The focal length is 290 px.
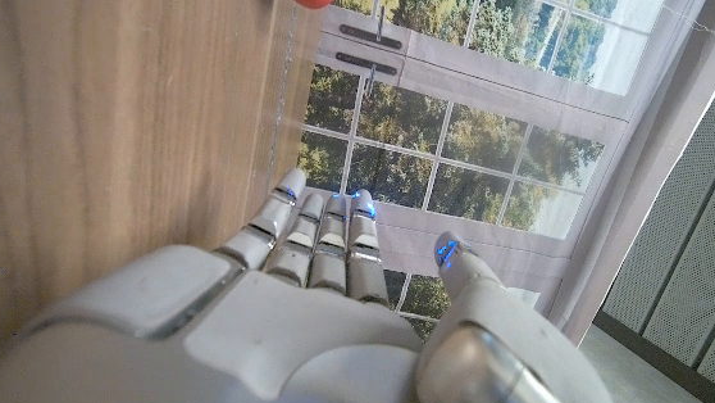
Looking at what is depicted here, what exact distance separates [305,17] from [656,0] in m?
0.74

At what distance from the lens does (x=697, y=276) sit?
1006mm

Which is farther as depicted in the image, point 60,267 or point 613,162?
point 613,162

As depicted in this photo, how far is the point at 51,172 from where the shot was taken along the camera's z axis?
8.8 cm

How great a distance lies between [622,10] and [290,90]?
0.71 metres

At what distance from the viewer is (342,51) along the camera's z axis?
0.59m

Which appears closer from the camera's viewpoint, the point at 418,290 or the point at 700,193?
the point at 418,290

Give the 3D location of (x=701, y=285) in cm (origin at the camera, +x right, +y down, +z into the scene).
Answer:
(129.5, 29.2, 98.8)

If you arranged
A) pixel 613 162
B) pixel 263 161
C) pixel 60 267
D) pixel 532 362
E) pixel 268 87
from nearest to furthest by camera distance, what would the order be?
pixel 532 362 → pixel 60 267 → pixel 268 87 → pixel 263 161 → pixel 613 162

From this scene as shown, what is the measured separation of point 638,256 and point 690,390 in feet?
1.61

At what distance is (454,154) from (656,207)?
1.20 meters

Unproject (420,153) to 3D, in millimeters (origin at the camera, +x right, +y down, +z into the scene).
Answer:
(143, -97, 639)

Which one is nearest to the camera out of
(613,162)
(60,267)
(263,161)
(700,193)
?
(60,267)

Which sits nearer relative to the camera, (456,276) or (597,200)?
(456,276)

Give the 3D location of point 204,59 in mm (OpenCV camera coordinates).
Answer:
(-80, -69, 162)

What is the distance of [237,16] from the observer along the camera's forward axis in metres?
0.19

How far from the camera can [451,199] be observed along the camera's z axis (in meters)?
0.67

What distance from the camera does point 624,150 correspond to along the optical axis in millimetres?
661

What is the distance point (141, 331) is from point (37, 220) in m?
0.06

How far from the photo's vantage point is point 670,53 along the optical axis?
24.20 inches

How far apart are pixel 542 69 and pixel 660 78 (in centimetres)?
28.5

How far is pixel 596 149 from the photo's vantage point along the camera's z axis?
0.66 metres

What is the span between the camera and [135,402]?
0.04 meters
